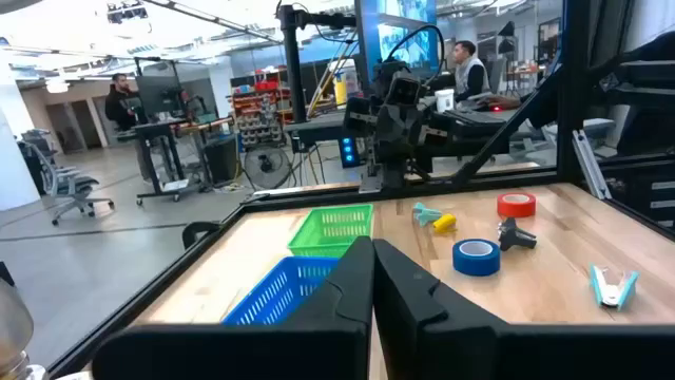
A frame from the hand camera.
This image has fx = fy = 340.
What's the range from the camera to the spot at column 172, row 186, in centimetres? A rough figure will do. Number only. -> 349
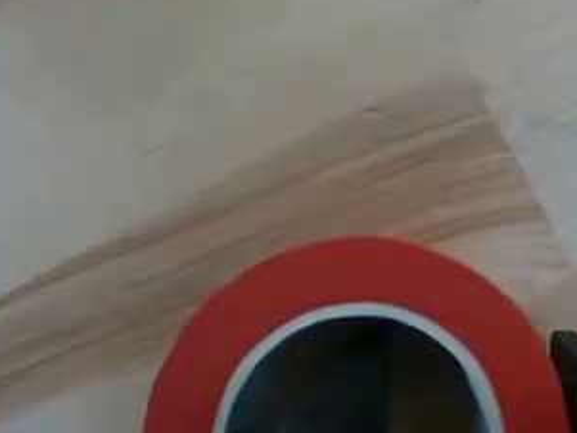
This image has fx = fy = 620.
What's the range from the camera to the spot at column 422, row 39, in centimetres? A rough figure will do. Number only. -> 11
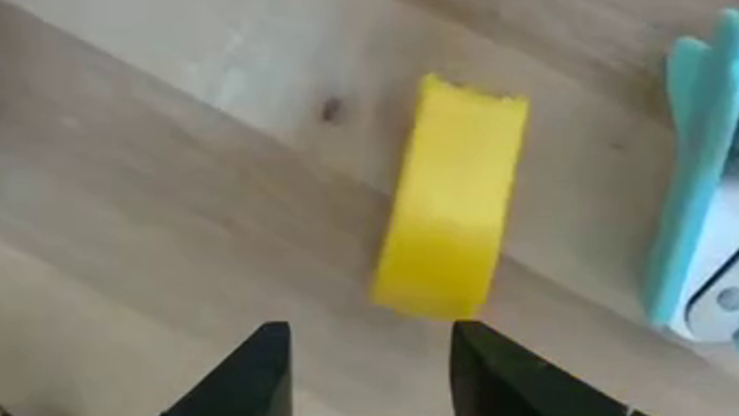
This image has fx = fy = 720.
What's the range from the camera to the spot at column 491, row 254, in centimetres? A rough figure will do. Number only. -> 11
